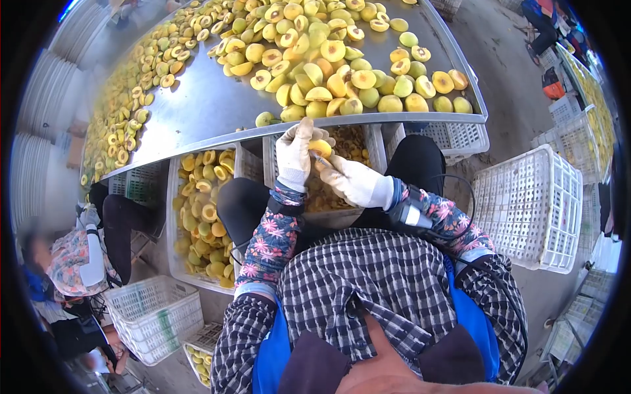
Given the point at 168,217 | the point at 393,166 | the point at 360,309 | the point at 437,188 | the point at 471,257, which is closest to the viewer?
the point at 360,309

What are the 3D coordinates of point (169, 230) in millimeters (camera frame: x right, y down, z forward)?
(-603, 166, 643)

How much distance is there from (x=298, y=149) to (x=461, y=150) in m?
0.561

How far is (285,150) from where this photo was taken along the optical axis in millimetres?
320

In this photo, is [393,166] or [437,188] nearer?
[437,188]

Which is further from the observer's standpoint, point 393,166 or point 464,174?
point 464,174

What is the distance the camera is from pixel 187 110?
21.28 inches

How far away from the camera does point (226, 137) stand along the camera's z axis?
440 mm

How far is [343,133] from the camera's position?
2.613 feet

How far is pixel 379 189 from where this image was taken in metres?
0.305

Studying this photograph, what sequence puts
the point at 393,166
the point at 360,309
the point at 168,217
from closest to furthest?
the point at 360,309 < the point at 393,166 < the point at 168,217

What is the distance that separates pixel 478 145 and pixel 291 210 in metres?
0.691

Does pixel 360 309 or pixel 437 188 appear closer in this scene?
pixel 360 309

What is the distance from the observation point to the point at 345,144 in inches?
29.74

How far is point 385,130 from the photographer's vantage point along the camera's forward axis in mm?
562

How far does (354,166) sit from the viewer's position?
32.7 cm

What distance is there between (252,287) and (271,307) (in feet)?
0.235

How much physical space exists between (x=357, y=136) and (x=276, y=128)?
45.3 centimetres

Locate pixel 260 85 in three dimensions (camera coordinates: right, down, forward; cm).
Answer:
(-15.1, -27.0, 46.1)

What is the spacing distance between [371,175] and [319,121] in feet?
0.569

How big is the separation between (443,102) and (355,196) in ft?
1.157

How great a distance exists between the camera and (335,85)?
403mm

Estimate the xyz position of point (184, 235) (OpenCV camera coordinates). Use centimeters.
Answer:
(-55.8, 19.2, 69.5)
